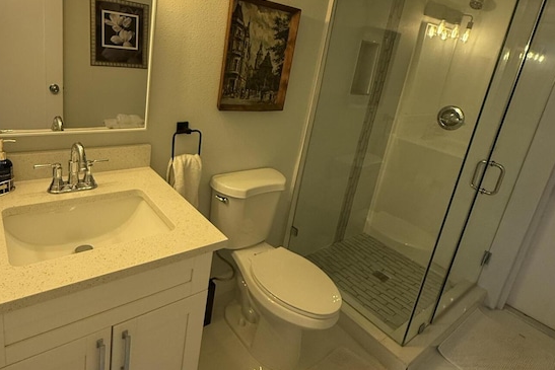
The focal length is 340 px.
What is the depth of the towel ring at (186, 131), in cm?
160.5
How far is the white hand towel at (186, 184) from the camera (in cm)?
158.9
